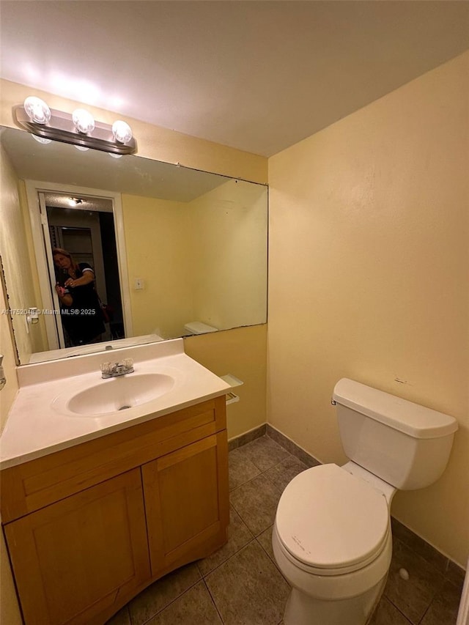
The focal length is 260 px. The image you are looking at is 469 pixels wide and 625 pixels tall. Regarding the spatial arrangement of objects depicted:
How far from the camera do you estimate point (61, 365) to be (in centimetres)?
121

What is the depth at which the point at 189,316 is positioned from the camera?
165 centimetres

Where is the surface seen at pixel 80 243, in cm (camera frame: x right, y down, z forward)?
(-74, -33, 125)

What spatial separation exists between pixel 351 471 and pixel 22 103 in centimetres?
208

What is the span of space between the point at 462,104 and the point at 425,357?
959 mm

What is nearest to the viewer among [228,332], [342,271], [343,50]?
[343,50]

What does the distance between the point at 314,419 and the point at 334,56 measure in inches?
70.1

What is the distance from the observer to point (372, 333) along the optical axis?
1.29 metres

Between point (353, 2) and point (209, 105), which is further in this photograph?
point (209, 105)

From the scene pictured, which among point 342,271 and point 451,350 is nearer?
point 451,350

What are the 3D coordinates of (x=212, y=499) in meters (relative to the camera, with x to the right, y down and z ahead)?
(-0.10, 0.83, 1.15)

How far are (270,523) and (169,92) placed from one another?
2.14 metres

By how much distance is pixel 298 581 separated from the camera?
816mm

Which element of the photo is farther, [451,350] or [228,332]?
[228,332]

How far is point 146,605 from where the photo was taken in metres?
1.05

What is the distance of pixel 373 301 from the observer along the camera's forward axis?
1266 millimetres

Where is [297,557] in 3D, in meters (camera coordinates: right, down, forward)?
(0.20, 0.77, 0.82)

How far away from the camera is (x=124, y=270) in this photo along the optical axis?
1.40 metres

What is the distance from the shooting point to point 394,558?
3.95 ft

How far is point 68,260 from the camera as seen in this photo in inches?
47.9

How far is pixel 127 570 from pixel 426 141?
6.60ft

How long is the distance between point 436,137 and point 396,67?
0.99 ft

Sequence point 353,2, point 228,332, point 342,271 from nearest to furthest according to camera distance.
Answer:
point 353,2, point 342,271, point 228,332
